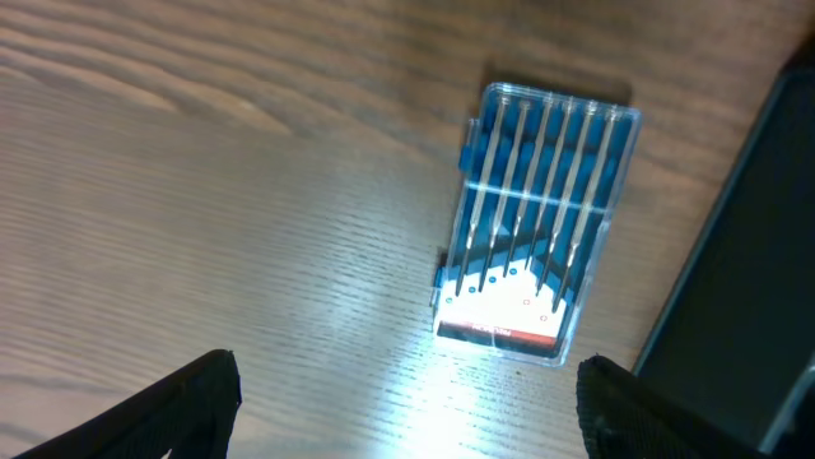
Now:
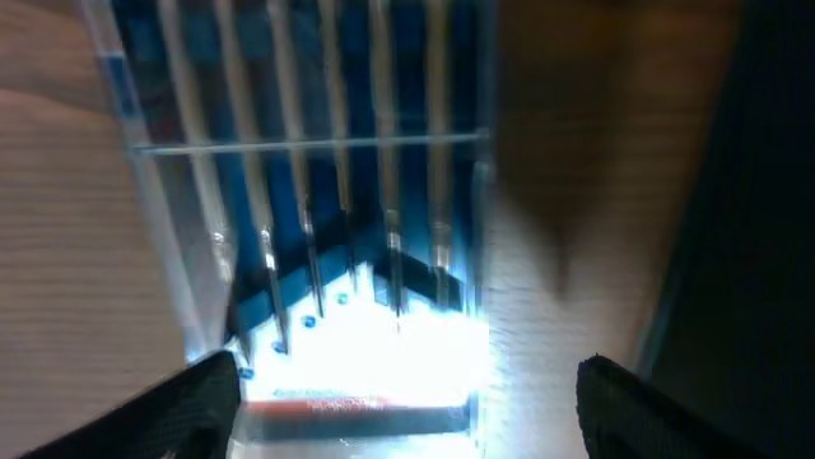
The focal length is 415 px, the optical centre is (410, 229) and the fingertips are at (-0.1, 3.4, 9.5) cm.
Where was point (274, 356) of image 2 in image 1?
[468, 294]
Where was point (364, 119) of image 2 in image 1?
[557, 193]
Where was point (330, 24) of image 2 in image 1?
[557, 155]
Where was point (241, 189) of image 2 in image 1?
[491, 208]
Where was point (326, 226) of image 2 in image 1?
[523, 234]
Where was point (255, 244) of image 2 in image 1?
[487, 234]
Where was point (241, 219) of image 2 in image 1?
[485, 221]
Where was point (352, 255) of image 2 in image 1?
[531, 251]
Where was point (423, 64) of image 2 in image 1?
[590, 178]
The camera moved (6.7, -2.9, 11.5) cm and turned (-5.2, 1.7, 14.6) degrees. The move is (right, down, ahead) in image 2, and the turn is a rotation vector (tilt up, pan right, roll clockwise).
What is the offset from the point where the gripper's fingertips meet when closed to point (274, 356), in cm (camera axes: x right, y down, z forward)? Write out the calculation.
In image 1: (468, 294)
Lens distortion: small
Corrected for the turn = (468, 294) rotated by (5.2, -1.7, -14.6) degrees = (465, 241)
Disparity in x = 465 - 274 = 191 px
Pixels from centre = 465 - 410 = 55 px
Depth = (focal length · move right - pixels from centre · move ahead) / disparity = (415 · 6.7 - 55 · 11.5) / 191 = (2780.5 - 632.5) / 191 = 2148 / 191 = 11.2 cm
Right of the camera = (x - centre x) · depth / focal length = (274 - 410) · 11.2 / 415 = -3.7 cm
Down from the camera = (y - centre y) · depth / focal length = (356 - 229) · 11.2 / 415 = 3.4 cm
Offset = (right, down, depth) - fingertips = (-3.7, 3.4, 11.2) - (-0.1, 3.4, 9.5) = (-3.6, 0.0, 1.7) cm
Between the fingers? no
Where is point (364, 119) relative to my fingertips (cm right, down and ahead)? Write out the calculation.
In image 1: (557, 193)
Lens distortion: small
Corrected for the turn = (557, 193) rotated by (5.2, -1.7, -14.6) degrees = (527, 121)
Disparity in x = 527 - 364 = 163 px
Pixels from centre = 527 - 410 = 117 px
Depth = (focal length · move right - pixels from centre · move ahead) / disparity = (415 · 6.7 - 117 · 11.5) / 163 = (2780.5 - 1345.5) / 163 = 1435 / 163 = 8.8 cm
Right of the camera = (x - centre x) · depth / focal length = (364 - 410) · 8.8 / 415 = -1.0 cm
Down from the camera = (y - centre y) · depth / focal length = (119 - 229) · 8.8 / 415 = -2.3 cm
Offset = (right, down, depth) - fingertips = (-1.0, -2.3, 8.8) - (-0.1, 3.4, 9.5) = (-0.9, -5.7, -0.7) cm
Between the fingers? no
